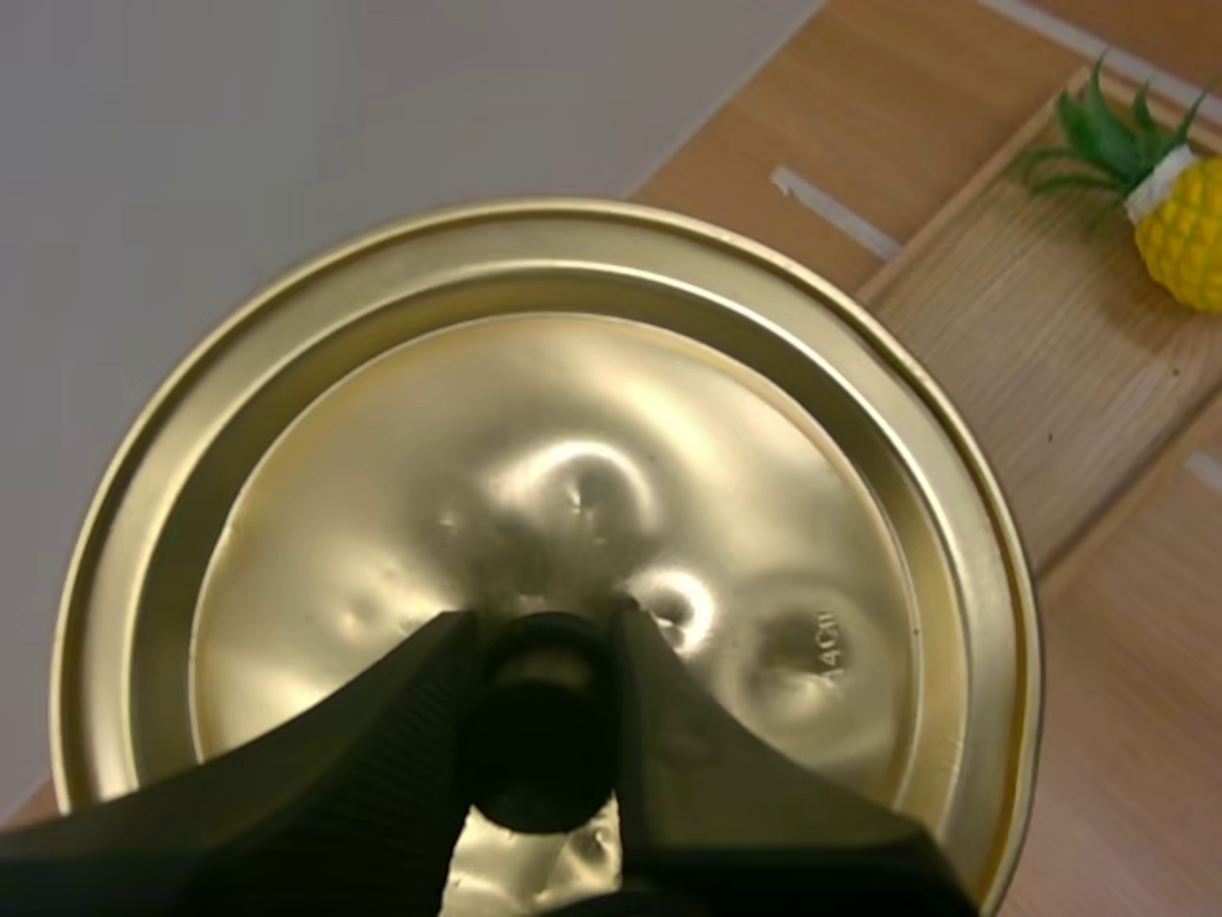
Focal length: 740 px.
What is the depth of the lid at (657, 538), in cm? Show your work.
Real size ≈ 16.0 cm
Edges: (105, 478), (1027, 579)
Size in pixels = √((1027 - 105)² + (579 - 478)²) = 928 px
Distance = focal length · real size / size in pixels = 740 · 16.0 / 928 = 12.8 cm
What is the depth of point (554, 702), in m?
0.11
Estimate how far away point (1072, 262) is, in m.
0.37
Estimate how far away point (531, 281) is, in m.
0.13
